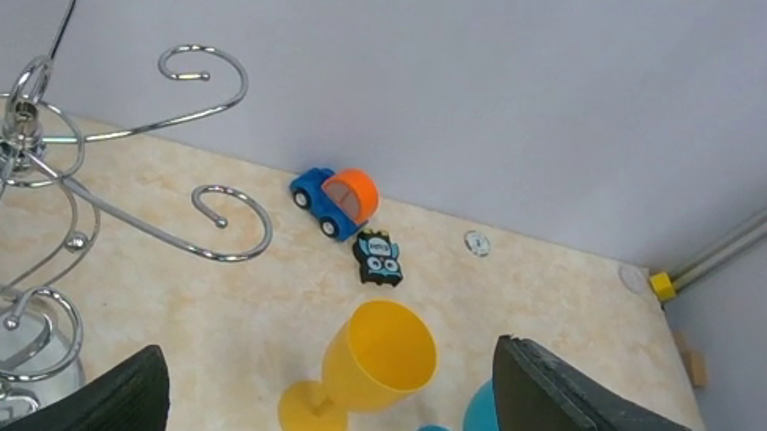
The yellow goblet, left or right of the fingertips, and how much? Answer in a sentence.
Centering the tool tip on the yellow goblet calls for a sideways translation of 4.0 centimetres right.
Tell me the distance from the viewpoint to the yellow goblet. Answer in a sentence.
Measured from the camera, the yellow goblet is 59.1 centimetres away.
